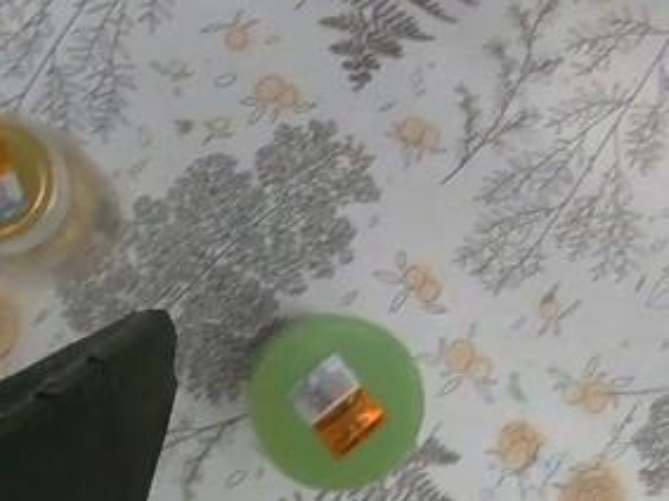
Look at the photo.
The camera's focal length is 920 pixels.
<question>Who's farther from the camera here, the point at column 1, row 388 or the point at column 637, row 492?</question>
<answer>point at column 637, row 492</answer>
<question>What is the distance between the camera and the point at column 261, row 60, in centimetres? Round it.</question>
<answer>38</answer>
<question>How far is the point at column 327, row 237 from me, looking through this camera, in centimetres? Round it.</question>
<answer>37</answer>
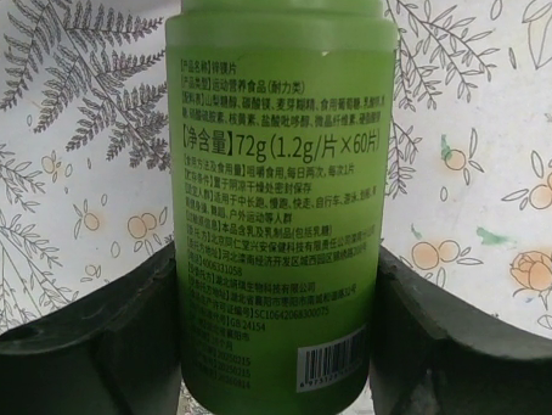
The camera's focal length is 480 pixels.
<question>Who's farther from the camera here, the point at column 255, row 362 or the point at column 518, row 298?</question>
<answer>point at column 518, row 298</answer>
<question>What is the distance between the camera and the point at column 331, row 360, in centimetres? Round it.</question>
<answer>10</answer>
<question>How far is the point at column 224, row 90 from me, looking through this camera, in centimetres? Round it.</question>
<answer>8</answer>
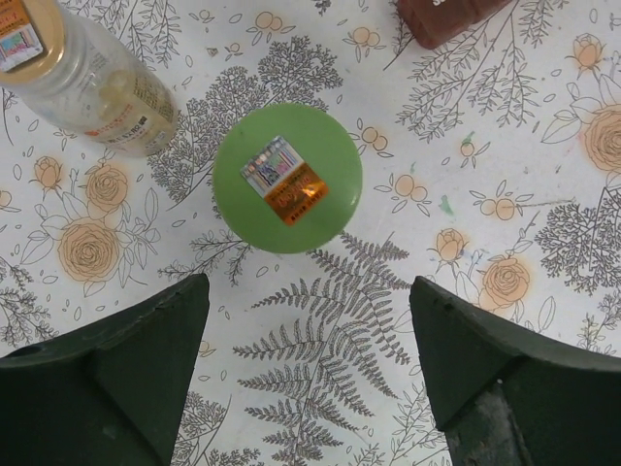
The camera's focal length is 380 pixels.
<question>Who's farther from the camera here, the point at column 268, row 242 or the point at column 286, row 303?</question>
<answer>point at column 286, row 303</answer>
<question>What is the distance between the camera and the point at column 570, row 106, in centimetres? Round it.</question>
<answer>22</answer>
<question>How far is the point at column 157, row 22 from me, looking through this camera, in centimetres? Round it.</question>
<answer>23</answer>
